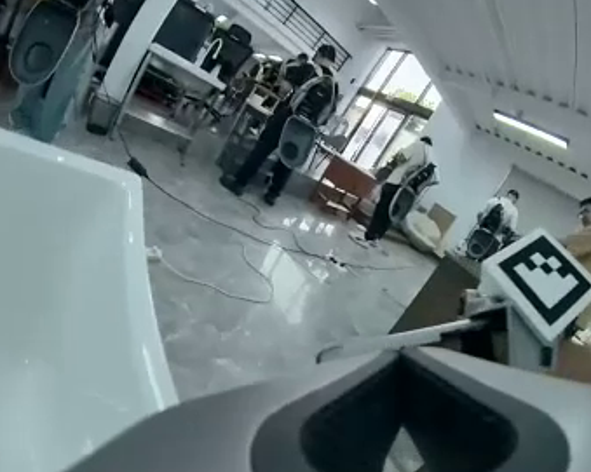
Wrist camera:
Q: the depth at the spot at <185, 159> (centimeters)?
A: 258.7
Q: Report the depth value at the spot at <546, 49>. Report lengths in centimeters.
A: 137.7
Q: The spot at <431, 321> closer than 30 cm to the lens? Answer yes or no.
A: No.
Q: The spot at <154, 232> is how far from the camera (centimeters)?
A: 144.5
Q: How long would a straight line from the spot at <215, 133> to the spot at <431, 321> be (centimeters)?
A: 283.5
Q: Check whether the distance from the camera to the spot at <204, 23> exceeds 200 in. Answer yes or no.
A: No.
